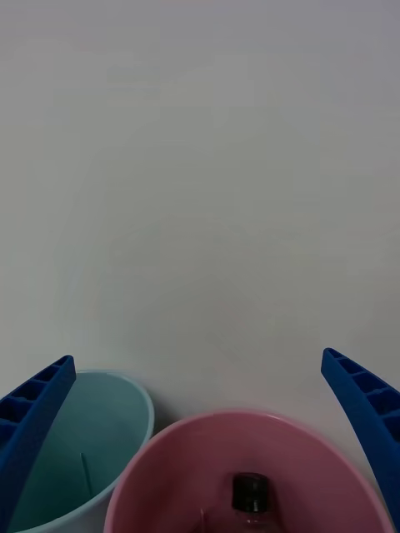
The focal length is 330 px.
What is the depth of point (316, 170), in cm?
20.9
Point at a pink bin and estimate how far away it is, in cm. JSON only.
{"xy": [170, 481], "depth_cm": 26.0}
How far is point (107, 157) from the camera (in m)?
0.279
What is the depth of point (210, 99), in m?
0.225
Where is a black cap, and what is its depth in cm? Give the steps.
Position in the image: (246, 493)
Endpoints: (232, 493), (268, 493)
Size in pixels = 268 - 232 = 36 px
Real size ≈ 2.9 cm
Distance from the camera = focal length · real size / size in pixels = 330 · 2.9 / 36 = 26.6 cm
